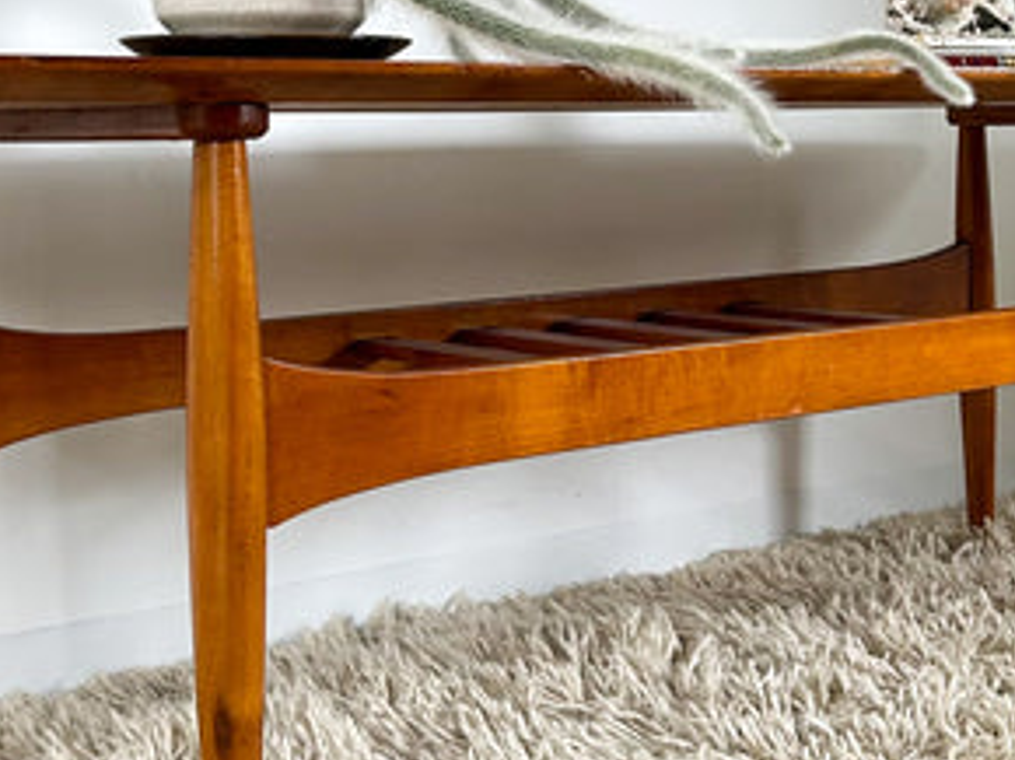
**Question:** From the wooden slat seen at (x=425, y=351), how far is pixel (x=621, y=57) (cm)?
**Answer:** 27.9 cm or so.

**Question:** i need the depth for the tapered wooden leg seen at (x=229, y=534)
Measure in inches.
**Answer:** Looks like 51.1 in.

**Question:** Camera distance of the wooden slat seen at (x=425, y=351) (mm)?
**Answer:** The depth is 1540 mm.

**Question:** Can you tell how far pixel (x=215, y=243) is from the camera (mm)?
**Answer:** Estimated at 1299 mm.

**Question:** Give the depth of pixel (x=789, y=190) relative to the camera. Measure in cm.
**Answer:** Depth: 211.2 cm.

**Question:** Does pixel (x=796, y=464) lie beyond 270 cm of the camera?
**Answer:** No.

